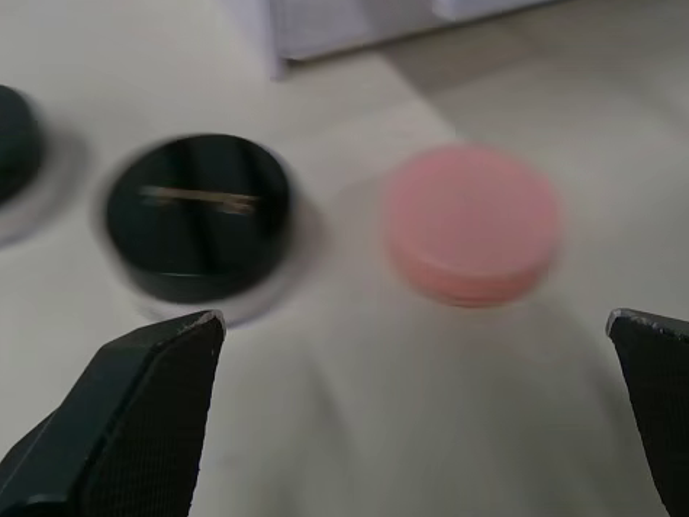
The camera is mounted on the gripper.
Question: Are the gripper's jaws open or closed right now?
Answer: They are open.

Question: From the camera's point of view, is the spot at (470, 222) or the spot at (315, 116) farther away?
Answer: the spot at (315, 116)

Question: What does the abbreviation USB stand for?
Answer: Universal Serial Bus

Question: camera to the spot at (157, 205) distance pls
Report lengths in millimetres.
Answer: approx. 149 millimeters

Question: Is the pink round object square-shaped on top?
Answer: No, its top is round.

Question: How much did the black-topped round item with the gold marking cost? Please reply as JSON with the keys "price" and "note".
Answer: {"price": null, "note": "The price can't be told from the photo."}

